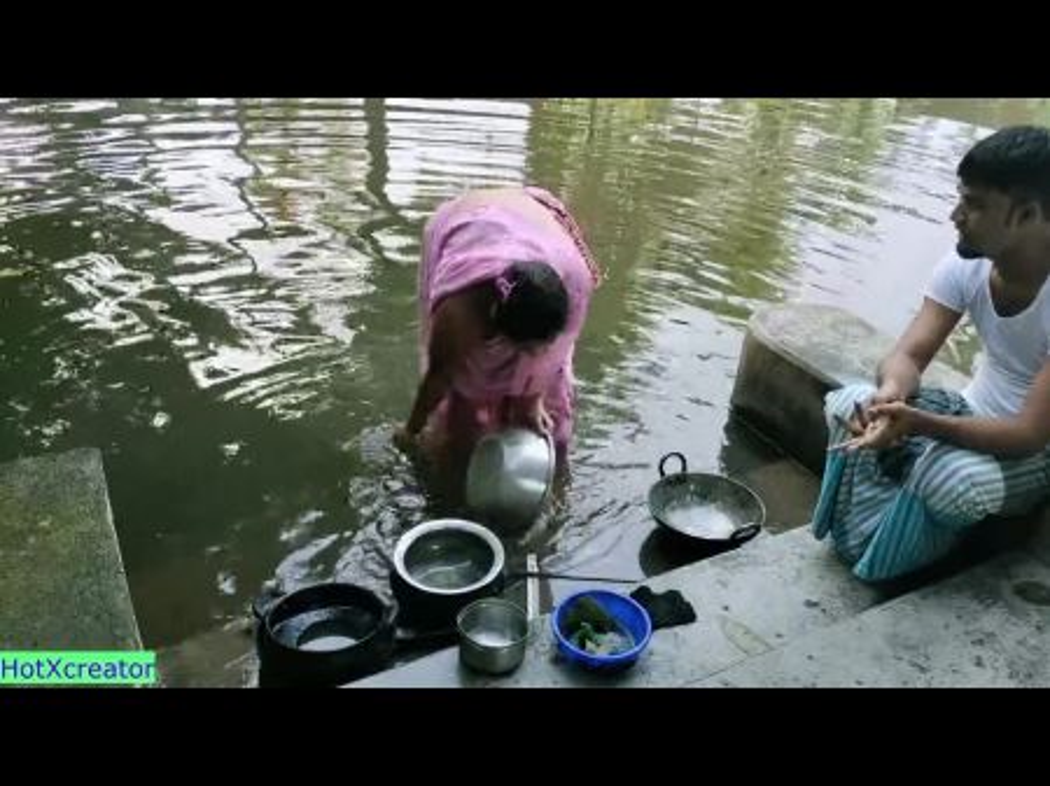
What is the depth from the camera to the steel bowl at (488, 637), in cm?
296.3
